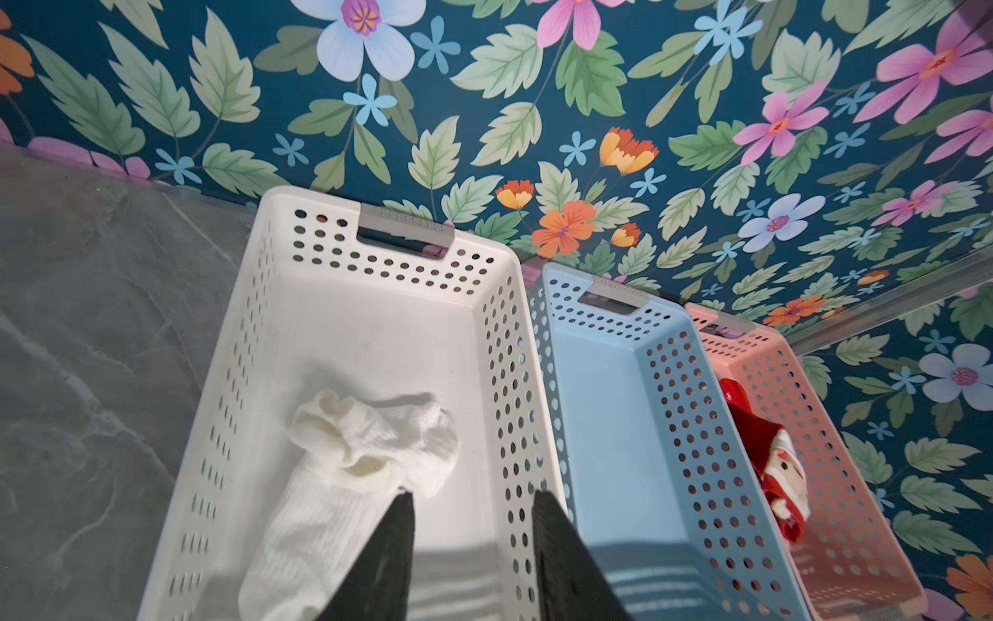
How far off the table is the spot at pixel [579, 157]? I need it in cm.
~14 centimeters.
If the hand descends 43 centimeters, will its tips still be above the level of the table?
No.
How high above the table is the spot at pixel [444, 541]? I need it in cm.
~0 centimeters.
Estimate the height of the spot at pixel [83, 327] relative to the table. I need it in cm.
~0 centimeters.
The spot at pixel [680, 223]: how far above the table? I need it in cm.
~12 centimeters.
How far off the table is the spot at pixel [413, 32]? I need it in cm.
~18 centimeters.
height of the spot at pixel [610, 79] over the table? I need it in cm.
~21 centimeters.
